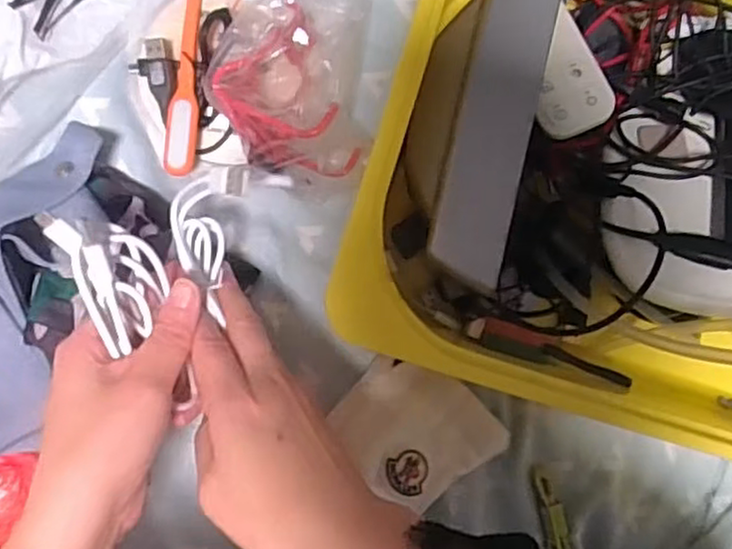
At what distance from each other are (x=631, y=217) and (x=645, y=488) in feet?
0.659

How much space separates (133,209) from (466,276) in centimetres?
20.3

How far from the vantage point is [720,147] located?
419 mm

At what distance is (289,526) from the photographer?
0.988 ft

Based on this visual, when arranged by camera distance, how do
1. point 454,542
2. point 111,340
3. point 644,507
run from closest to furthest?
point 454,542 < point 111,340 < point 644,507

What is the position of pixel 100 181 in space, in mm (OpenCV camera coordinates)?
(-157, -56, 417)

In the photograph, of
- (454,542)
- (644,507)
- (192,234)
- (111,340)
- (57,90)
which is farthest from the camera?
(644,507)

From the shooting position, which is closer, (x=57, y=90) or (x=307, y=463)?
(x=307, y=463)

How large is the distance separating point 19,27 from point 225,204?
6.04 inches

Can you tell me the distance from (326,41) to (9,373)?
0.904ft

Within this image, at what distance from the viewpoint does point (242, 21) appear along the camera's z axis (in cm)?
39.8

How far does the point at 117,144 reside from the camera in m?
0.440

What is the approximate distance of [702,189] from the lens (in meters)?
0.416

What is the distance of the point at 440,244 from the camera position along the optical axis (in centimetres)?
37.6

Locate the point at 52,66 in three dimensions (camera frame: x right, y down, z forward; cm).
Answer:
(-19.3, -12.8, 43.4)

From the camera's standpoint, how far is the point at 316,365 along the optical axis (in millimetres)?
442

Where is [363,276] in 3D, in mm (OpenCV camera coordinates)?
(-1, 1, 367)

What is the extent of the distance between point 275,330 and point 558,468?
0.216 meters

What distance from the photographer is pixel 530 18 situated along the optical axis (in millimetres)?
367

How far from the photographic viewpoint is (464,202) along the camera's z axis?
0.372 metres

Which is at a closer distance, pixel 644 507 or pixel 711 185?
pixel 711 185

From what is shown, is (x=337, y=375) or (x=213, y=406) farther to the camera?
(x=337, y=375)

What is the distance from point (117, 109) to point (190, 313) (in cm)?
17.2
